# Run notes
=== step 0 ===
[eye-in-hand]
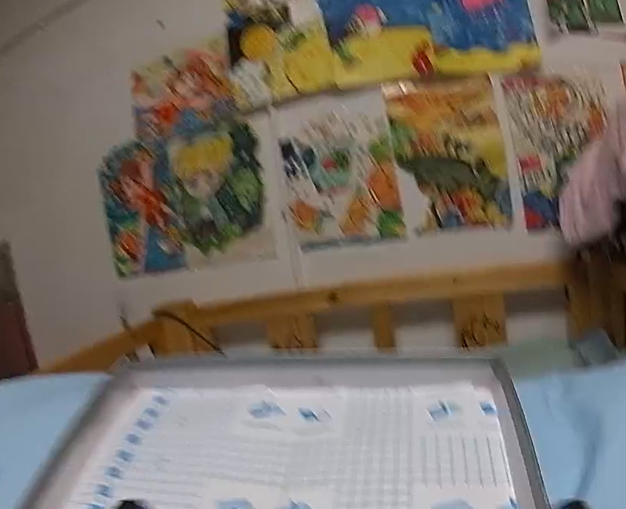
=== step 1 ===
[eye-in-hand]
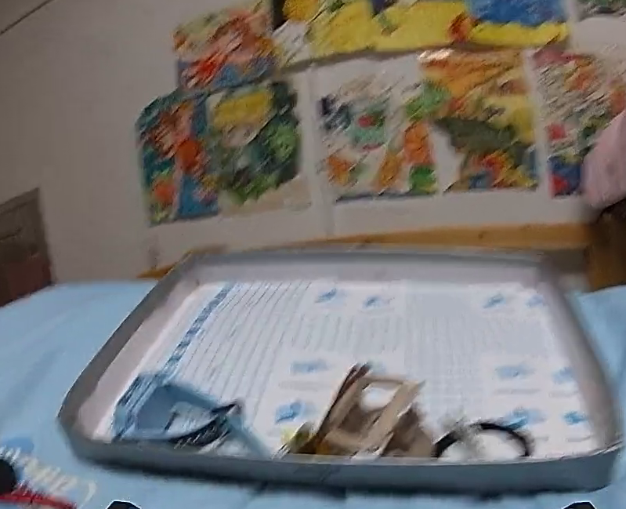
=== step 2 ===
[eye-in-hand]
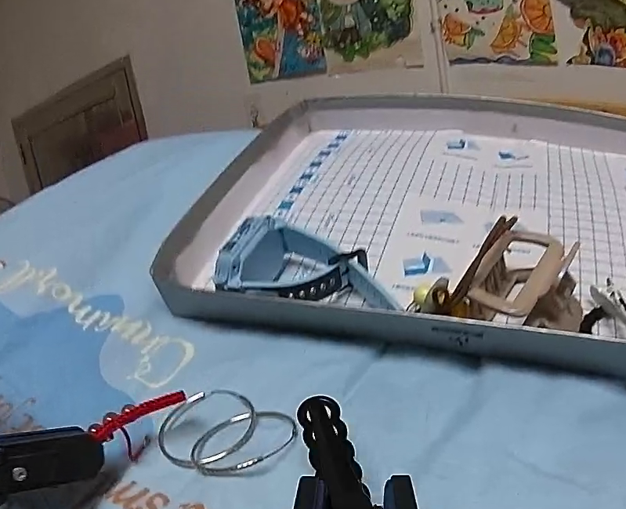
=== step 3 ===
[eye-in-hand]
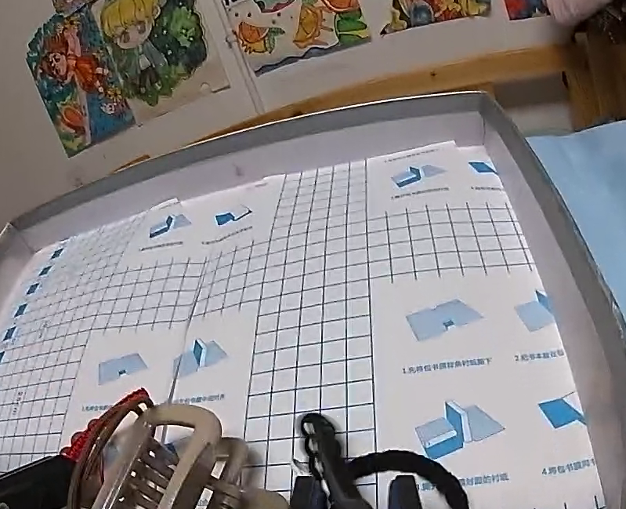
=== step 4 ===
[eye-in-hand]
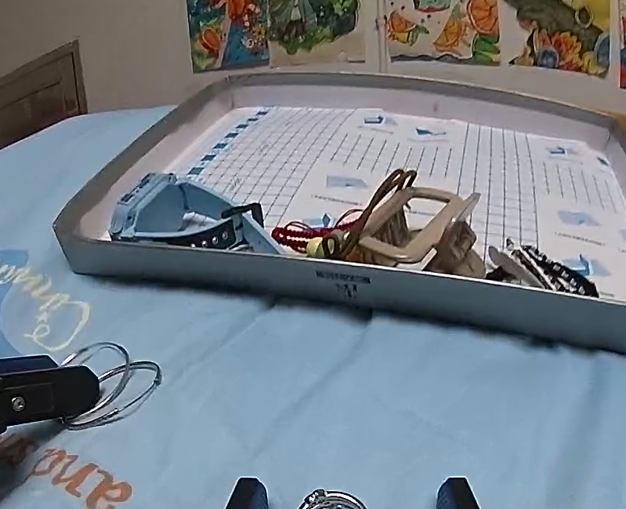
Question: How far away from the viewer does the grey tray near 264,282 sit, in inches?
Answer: 8.9 inches

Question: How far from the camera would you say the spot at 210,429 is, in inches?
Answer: 5.8 inches

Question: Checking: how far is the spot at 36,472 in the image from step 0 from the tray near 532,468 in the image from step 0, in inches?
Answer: 15.2 inches

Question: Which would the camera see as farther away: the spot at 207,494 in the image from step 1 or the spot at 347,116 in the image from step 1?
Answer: the spot at 347,116 in the image from step 1

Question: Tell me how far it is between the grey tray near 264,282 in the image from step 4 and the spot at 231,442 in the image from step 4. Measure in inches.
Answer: 3.8 inches

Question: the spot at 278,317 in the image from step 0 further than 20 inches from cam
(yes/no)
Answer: yes

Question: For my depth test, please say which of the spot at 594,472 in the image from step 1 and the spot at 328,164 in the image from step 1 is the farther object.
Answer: the spot at 328,164 in the image from step 1

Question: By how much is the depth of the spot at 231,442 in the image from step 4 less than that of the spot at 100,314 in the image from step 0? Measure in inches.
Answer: 48.9 inches

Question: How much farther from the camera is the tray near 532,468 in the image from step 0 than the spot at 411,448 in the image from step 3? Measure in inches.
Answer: 4.4 inches

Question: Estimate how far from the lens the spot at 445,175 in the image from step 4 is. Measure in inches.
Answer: 12.3 inches

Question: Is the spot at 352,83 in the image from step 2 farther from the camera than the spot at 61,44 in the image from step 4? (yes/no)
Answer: no

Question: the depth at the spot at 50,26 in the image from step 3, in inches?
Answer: 40.4 inches

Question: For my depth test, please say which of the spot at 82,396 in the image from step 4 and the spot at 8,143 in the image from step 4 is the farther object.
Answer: the spot at 8,143 in the image from step 4

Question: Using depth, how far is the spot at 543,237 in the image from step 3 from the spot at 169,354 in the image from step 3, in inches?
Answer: 6.6 inches

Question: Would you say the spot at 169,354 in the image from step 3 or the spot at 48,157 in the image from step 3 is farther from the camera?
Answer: the spot at 48,157 in the image from step 3

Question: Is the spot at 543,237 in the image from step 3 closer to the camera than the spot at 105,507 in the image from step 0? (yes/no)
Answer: yes

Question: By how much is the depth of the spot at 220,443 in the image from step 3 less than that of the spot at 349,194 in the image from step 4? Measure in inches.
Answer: 6.3 inches

